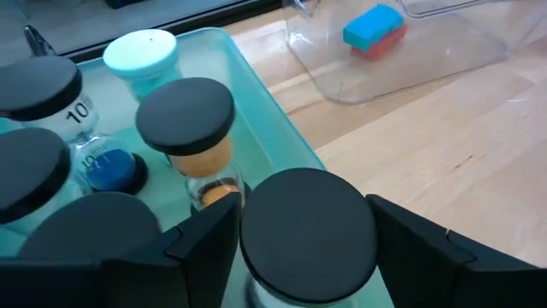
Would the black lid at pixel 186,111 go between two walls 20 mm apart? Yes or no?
No
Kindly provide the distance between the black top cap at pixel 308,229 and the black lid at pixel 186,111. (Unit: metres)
0.08 m
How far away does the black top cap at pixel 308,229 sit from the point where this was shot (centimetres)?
9 cm
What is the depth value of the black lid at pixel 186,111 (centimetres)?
13 cm
